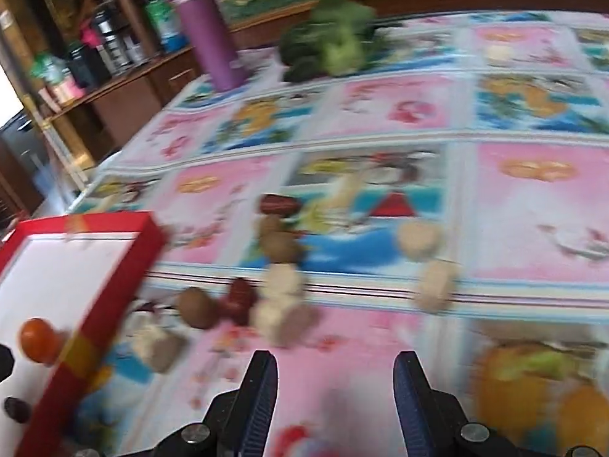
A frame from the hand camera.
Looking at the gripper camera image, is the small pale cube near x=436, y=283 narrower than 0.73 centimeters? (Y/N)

N.

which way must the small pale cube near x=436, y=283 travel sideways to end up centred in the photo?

left

